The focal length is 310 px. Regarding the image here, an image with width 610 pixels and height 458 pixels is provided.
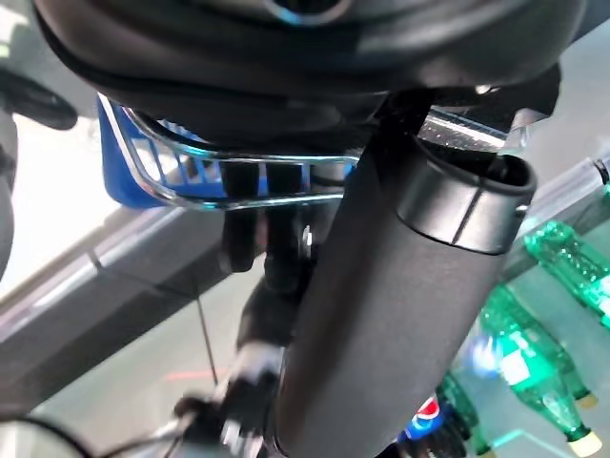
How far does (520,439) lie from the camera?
52.6cm

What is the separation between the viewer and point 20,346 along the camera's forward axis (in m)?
0.76

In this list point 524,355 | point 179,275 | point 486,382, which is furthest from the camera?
point 179,275

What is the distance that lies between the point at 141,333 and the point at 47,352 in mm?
226

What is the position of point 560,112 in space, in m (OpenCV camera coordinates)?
(0.455, -0.211, 0.561)

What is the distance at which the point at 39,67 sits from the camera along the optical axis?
1.595 ft

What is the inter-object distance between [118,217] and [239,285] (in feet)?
1.14

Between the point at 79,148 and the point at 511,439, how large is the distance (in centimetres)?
96.9

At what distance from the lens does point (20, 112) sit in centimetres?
51.1

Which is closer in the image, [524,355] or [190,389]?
[524,355]

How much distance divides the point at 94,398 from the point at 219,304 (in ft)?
1.53

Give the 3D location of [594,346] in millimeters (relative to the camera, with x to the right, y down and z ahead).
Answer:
(490, 211, 531)

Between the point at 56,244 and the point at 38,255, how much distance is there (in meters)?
0.05

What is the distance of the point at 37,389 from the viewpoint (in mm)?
919

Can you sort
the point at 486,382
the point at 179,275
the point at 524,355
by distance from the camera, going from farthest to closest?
the point at 179,275
the point at 486,382
the point at 524,355

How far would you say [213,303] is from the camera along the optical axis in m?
0.86

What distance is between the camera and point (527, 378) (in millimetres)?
381

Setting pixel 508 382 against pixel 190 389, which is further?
pixel 190 389

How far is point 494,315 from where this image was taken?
0.42m

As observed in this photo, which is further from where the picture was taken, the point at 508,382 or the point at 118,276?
the point at 118,276

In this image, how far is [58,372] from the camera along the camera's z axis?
0.90 metres

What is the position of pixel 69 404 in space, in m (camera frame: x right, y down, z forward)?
(-0.739, 0.534, 0.908)

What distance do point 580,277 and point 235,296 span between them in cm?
73.3
